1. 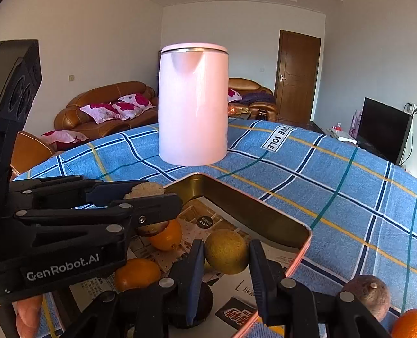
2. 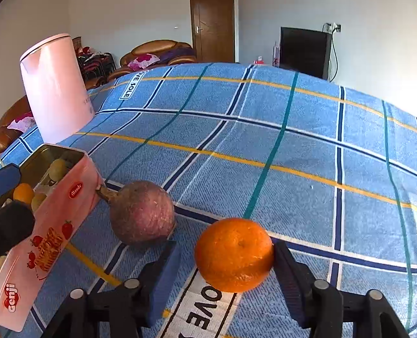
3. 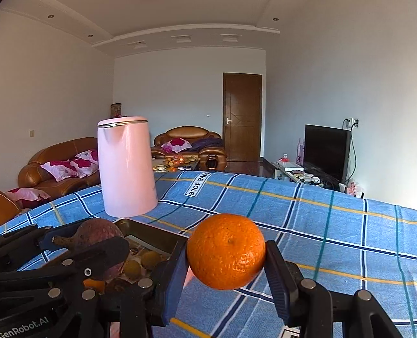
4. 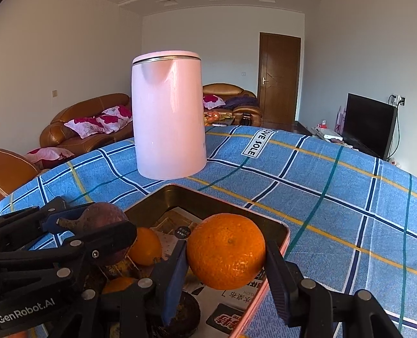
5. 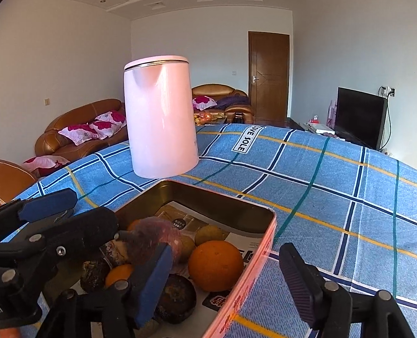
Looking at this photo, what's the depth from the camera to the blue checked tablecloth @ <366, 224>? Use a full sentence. The blue checked tablecloth @ <366, 224> sits 0.199 m from the camera.
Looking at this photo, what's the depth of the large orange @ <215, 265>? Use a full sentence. From the lens, the large orange @ <215, 265> is about 0.138 m away.
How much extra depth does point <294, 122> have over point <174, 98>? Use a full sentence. Taking point <174, 98> as the reference, point <294, 122> is farther away by 3.484 m.
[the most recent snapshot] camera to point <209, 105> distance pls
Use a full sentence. Relative to the camera, point <209, 105> sits at a depth of 3.339 m.
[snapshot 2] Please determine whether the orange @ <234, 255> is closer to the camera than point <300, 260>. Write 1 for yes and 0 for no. 1
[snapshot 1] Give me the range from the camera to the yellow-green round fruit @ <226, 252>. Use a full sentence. Seen from the camera, the yellow-green round fruit @ <226, 252> lies at a depth of 0.102 m.
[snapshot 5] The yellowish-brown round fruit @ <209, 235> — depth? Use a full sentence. The yellowish-brown round fruit @ <209, 235> sits 0.185 m from the camera.
